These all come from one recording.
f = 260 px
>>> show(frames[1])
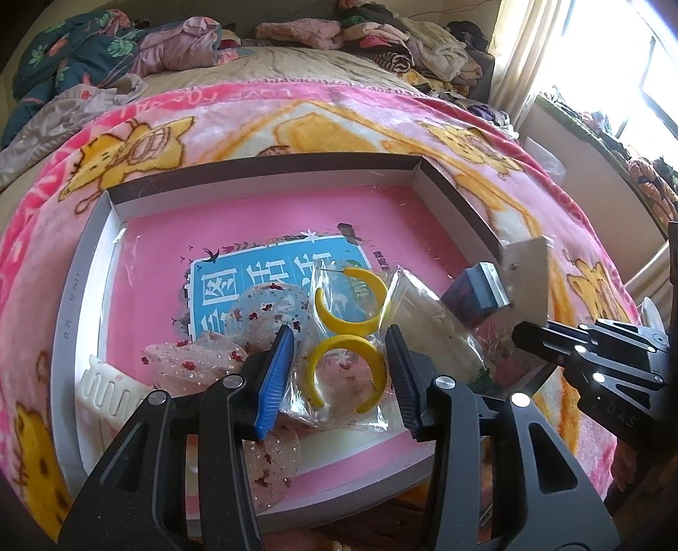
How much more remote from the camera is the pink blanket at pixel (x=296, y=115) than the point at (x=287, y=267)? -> 16.9 centimetres
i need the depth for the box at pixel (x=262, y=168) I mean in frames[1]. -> 19.8 centimetres
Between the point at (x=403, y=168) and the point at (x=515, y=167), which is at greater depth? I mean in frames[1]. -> The point at (x=515, y=167)
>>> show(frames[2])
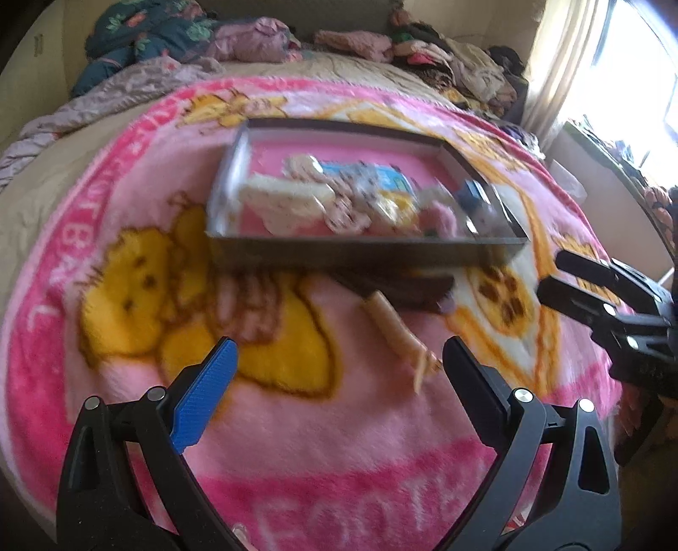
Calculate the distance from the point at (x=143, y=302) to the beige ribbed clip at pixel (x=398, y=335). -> 18.6 centimetres
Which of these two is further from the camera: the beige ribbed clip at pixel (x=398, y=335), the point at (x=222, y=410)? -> The beige ribbed clip at pixel (x=398, y=335)
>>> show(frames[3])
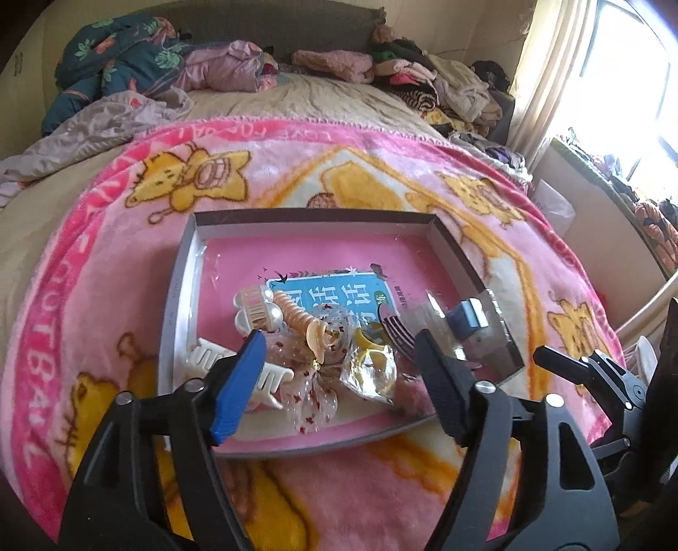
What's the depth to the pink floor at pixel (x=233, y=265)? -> 25.3 centimetres
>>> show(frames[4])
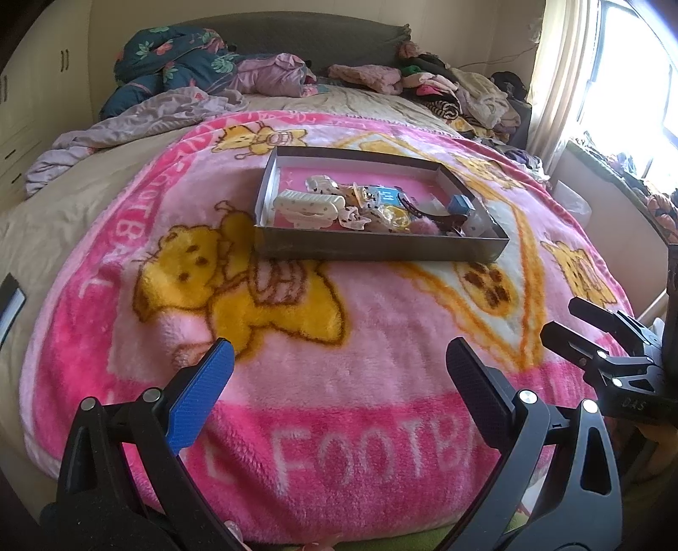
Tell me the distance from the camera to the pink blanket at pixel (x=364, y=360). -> 19.9 centimetres
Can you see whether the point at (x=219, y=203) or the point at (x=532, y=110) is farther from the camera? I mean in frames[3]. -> The point at (x=532, y=110)
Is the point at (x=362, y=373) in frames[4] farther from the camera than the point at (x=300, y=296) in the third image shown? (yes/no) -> No
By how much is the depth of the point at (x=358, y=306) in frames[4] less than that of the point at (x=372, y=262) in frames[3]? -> 6.1 centimetres
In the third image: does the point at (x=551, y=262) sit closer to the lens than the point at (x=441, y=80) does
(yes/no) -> Yes
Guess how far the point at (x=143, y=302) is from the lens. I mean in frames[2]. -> 15.0 centimetres
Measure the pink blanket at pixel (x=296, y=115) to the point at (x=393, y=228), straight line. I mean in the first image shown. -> 25.7 centimetres
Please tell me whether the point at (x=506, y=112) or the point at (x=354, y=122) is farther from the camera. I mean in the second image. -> The point at (x=506, y=112)
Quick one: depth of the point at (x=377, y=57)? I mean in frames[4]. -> 147.9 centimetres
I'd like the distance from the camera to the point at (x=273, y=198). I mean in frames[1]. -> 21.2 centimetres
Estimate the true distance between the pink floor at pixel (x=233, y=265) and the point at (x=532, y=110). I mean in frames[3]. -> 190.5 centimetres
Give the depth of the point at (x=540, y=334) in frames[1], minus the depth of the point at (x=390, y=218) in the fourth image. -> -16.0 centimetres
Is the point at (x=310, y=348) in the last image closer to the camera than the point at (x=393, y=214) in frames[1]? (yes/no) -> Yes
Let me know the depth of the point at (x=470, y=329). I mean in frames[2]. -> 19.5 centimetres
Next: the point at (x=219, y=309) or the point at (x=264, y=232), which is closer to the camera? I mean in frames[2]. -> The point at (x=219, y=309)
